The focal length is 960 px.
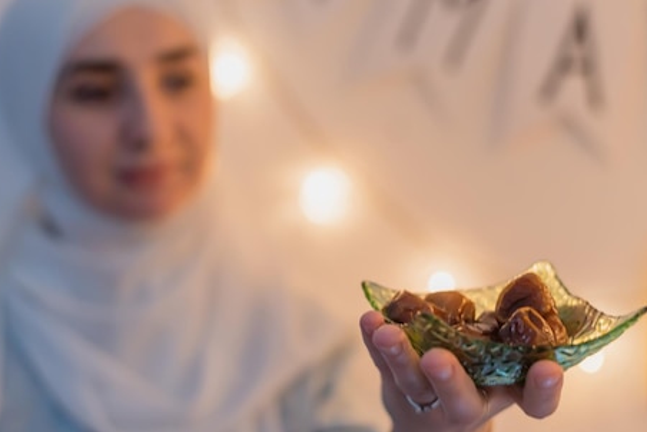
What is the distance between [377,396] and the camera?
1.27m

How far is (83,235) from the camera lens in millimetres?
1093

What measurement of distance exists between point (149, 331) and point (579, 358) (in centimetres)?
59

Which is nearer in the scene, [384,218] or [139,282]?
[139,282]

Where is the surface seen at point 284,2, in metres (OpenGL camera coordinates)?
(-0.05, 0.29, -1.32)

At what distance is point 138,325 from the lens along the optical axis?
109cm

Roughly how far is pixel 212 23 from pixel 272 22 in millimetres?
84

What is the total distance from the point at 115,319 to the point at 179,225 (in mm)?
128

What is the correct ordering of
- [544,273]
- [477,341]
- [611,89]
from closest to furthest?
[477,341] < [544,273] < [611,89]

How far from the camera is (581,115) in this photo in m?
1.25

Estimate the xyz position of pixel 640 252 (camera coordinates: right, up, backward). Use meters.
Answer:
(0.43, -0.05, -1.28)

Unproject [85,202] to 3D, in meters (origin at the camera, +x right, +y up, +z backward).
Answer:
(-0.26, 0.02, -1.08)

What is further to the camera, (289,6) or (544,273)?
(289,6)

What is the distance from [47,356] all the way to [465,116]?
2.03 feet

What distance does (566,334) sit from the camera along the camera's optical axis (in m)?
0.64

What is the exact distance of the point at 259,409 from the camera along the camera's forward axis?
1089 millimetres

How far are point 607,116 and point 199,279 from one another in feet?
1.87

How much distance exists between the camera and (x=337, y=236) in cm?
136

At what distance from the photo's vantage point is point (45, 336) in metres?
1.07

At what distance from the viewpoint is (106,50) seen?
1.03m

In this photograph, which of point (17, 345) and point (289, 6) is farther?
point (289, 6)

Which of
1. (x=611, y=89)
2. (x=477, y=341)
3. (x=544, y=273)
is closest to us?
(x=477, y=341)

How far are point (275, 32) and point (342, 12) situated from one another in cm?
10
